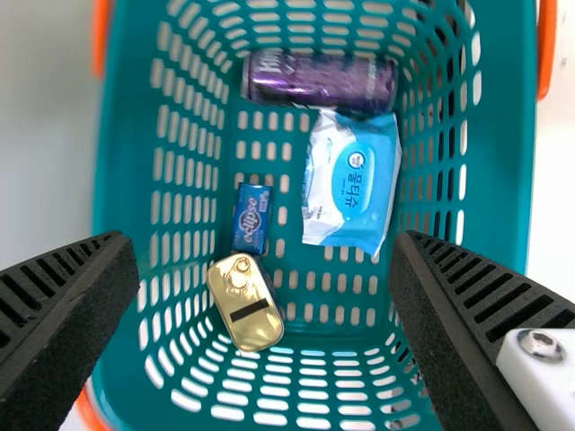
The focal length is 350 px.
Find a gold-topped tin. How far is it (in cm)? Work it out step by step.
Position in the image: (245, 302)
Endpoints: (225, 257), (265, 349)
Size in the image = √((265 − 225)² + (349 − 257)²) = 100 px
Physical size ≈ 10.1 cm
Depth = focal length × physical size ÷ size in the image = 350 × 10.1 ÷ 100 = 35.4 cm
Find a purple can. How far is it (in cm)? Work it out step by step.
Position in the image: (319, 80)
Endpoints: (242, 77), (397, 86)
Size in the image = √((397 − 242)² + (86 − 77)²) = 155 px
Physical size ≈ 15.8 cm
Depth = focal length × physical size ÷ size in the image = 350 × 15.8 ÷ 155 = 35.7 cm
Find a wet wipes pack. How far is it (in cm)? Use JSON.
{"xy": [350, 185], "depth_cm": 36.7}
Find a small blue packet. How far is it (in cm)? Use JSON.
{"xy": [252, 218], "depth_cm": 38.5}
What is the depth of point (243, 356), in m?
0.352
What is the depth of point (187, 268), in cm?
32.6
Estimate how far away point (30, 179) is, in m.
0.343
